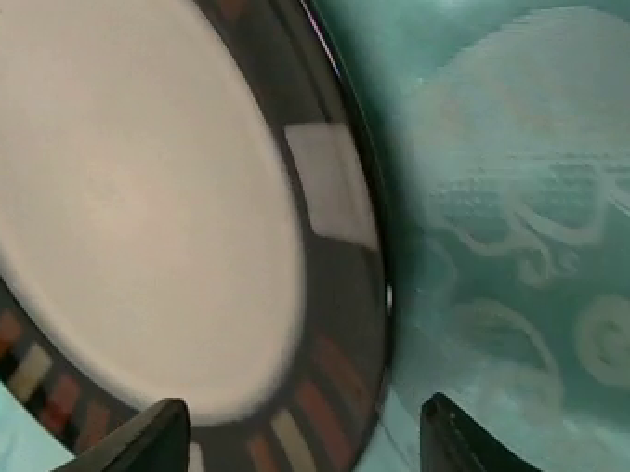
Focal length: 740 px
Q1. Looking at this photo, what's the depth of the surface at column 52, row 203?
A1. 9.9 inches

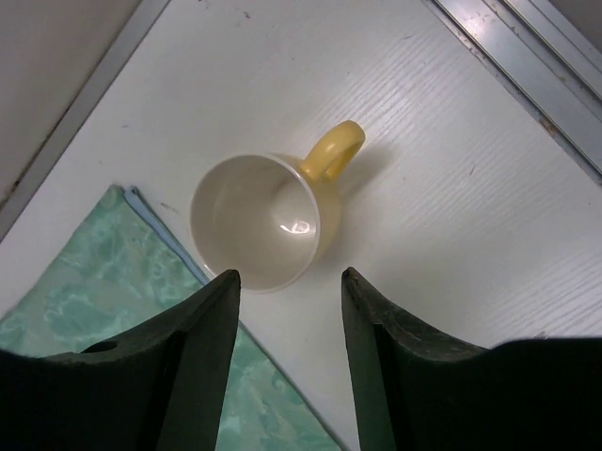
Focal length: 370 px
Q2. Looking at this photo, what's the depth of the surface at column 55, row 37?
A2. 12.1 inches

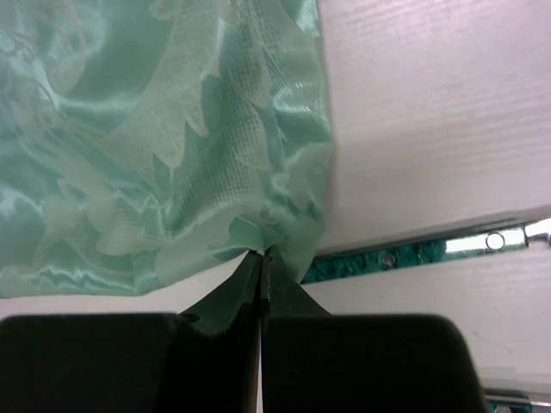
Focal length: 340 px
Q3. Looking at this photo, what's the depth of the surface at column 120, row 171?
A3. 7.3 inches

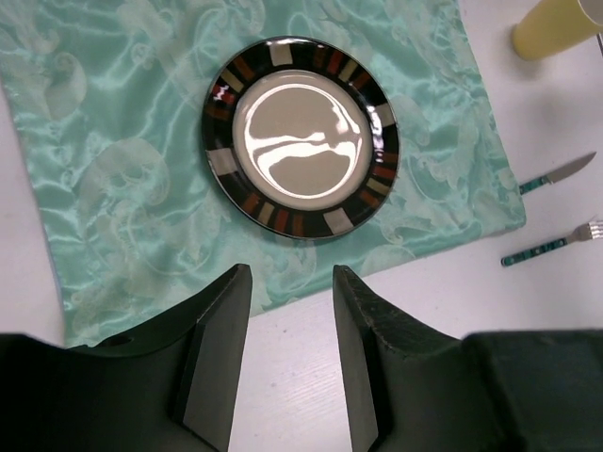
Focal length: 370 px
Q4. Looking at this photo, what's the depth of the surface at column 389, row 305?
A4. 3.9 inches

